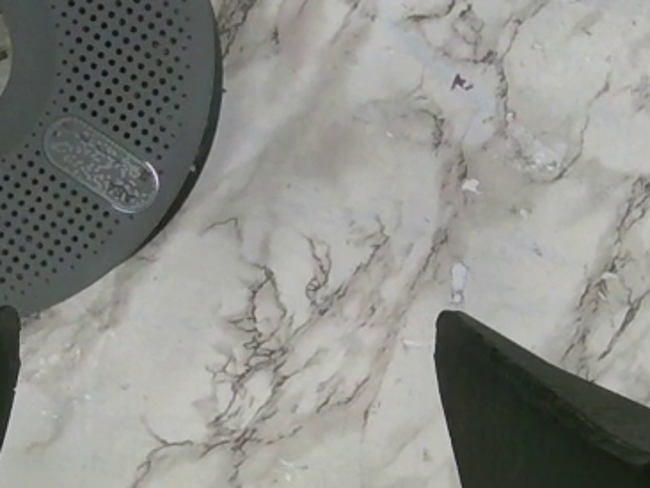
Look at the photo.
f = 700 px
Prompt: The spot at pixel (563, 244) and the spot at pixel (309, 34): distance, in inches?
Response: Around 5.9 inches, point to point.

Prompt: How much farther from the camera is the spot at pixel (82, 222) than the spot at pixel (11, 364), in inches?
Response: 4.2 inches more distance.

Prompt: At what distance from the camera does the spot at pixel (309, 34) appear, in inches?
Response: About 12.2 inches from the camera.

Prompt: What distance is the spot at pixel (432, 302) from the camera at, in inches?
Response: It's roughly 12.9 inches from the lens.

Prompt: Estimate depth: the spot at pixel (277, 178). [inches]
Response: Depth: 12.4 inches.

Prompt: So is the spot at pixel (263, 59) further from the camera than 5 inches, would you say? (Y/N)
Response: Y

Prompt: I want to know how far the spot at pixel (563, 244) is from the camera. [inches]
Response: I'd estimate 13.0 inches.

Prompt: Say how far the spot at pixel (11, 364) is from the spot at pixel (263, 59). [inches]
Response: They're about 8.1 inches apart.

